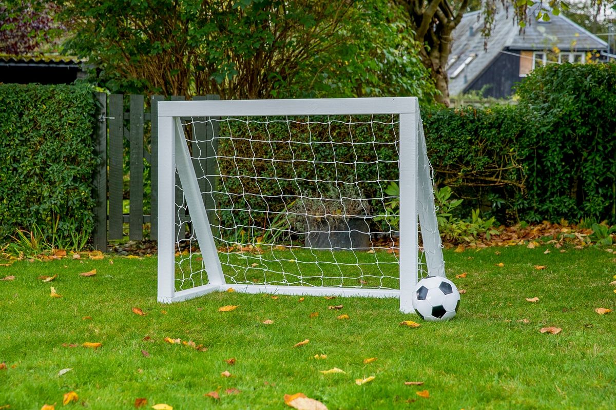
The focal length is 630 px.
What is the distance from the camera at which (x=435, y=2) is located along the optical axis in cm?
1096

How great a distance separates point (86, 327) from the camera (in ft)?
12.8

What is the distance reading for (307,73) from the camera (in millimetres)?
8305

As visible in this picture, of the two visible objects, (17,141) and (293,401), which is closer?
(293,401)

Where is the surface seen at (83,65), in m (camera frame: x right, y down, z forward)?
(-3.10, -1.92, 8.68)

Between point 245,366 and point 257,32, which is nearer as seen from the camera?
point 245,366

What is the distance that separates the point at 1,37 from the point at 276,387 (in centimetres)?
1113

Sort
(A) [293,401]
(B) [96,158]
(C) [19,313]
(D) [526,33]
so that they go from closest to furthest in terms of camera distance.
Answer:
(A) [293,401], (C) [19,313], (B) [96,158], (D) [526,33]

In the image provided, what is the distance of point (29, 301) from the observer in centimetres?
454

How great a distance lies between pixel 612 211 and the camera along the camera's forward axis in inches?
325

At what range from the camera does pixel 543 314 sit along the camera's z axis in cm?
426

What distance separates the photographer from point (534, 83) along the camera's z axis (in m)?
9.03

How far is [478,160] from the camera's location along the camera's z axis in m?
8.28

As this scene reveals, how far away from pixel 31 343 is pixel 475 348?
247cm

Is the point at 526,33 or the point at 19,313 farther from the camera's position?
the point at 526,33

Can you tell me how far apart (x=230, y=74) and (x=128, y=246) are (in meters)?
2.51

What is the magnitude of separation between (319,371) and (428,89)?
303 inches

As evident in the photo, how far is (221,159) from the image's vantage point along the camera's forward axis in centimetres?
782

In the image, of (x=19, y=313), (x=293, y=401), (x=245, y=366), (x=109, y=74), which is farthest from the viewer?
(x=109, y=74)

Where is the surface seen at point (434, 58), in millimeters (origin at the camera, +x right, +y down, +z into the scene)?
(2393, -2788, 11922)

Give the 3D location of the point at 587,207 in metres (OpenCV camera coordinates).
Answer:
(3.69, 0.03, 8.28)

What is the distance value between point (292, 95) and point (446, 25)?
5.11 m

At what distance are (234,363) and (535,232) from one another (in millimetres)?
5759
